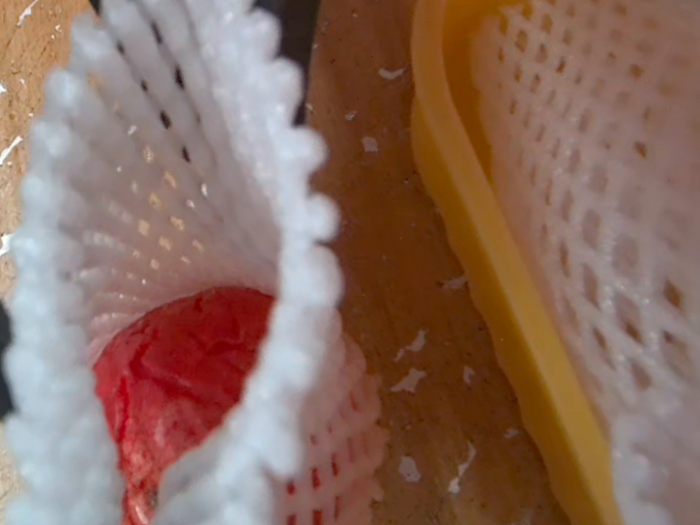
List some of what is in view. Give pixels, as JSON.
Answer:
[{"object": "apple", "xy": [178, 375]}, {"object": "white foam net", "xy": [79, 195]}]

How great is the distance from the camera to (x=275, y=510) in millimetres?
78

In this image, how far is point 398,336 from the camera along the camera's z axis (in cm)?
21.3

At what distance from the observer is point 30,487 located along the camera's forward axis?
0.072 meters

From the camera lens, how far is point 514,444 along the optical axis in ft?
0.700

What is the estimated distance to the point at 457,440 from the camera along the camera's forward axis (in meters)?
0.212
